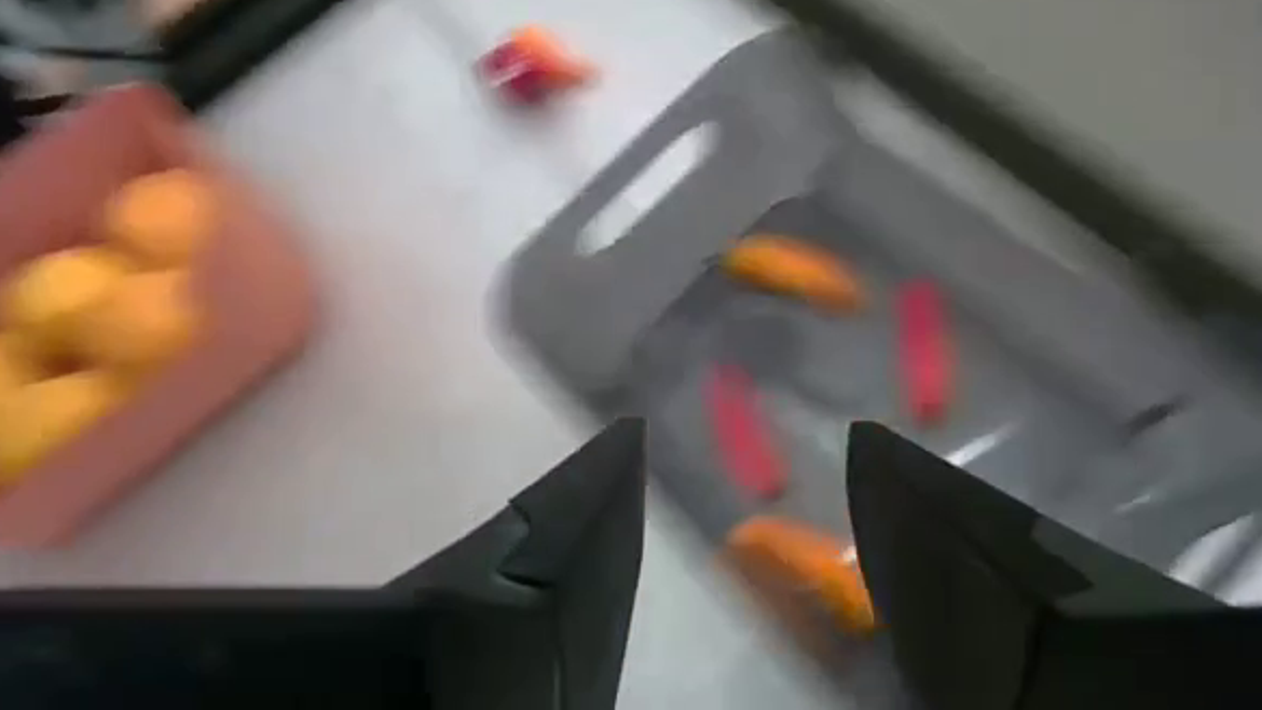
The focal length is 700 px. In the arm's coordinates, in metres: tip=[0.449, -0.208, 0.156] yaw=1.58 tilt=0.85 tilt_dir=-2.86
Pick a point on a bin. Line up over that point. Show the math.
Bin: pixel (643, 193)
Spot straight below the gripper: (841, 558)
Gap right in the picture ≈ -0.051 m
Gap up in the picture ≈ 0.116 m
Picture right, in the arm's axes = (cos(yaw), sin(yaw)) = (cos(1.58), sin(1.58)) = (-0.009, 1.000)
Picture up, in the arm's axes = (-sin(yaw), cos(yaw)) = (-1.000, -0.009)
Move = gap right * picture right + gap up * picture up = -0.051 * (-0.009, 1.000) + 0.116 * (-1.000, -0.009) = (-0.116, -0.052) m
Goal = tip + move = (0.449, -0.208) + (-0.116, -0.052) = (0.333, -0.260) m
Length of the move = sqrt((-0.116)^2 + (-0.052)^2) = 0.127 m
Lined up before moving (within 0.02 m)? 0.127 >= 0.02, so no
